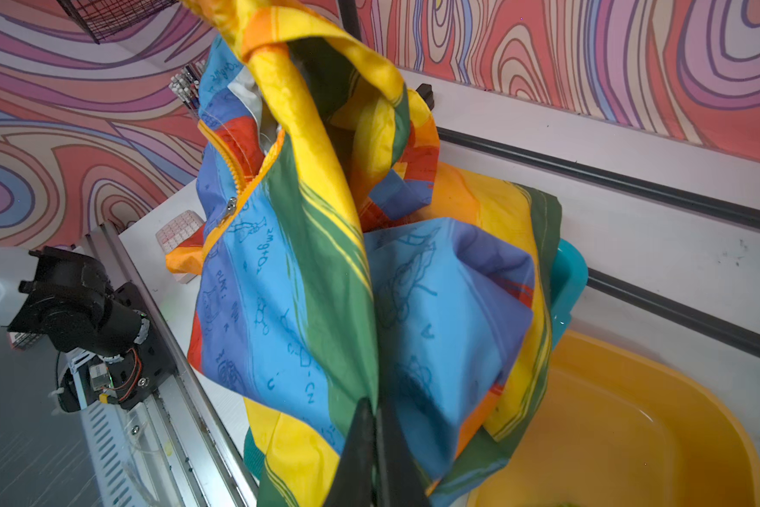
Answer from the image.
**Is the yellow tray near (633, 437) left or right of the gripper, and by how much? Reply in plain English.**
I'd say 0.238 metres right.

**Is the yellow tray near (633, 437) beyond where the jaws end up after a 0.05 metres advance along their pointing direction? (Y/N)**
Y

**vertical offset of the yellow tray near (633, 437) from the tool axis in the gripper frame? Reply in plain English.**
Roughly 0.176 metres down.

